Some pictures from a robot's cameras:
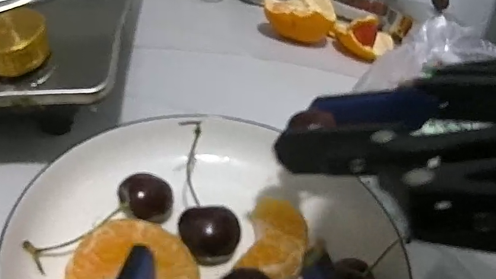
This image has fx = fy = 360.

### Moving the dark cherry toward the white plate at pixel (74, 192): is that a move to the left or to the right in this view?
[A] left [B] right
A

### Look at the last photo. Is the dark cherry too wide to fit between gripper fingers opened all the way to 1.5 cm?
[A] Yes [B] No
A

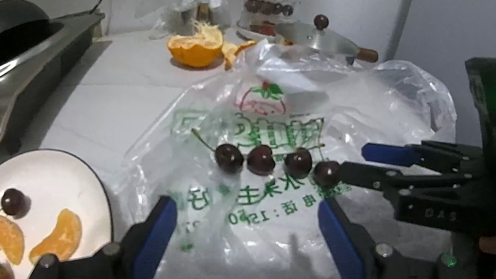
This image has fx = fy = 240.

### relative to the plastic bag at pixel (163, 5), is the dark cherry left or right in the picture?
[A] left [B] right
B

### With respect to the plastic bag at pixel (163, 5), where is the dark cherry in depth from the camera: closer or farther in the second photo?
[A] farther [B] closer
B

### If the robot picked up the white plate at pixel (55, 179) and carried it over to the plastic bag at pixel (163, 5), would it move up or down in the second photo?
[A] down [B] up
B

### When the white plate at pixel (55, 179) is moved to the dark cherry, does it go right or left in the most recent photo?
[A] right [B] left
A

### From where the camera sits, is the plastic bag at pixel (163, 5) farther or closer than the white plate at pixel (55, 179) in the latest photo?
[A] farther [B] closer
A

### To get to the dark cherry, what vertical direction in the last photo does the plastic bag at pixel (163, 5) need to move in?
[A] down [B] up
A

